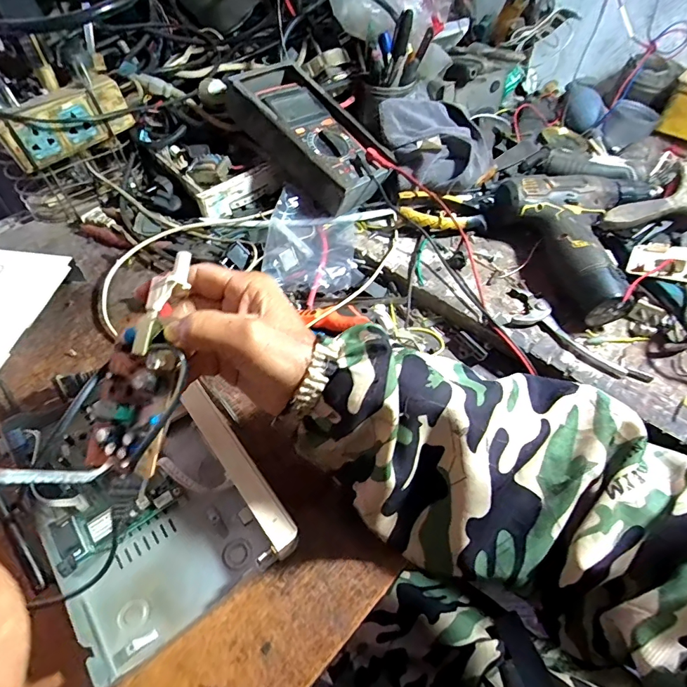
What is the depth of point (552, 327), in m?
0.42
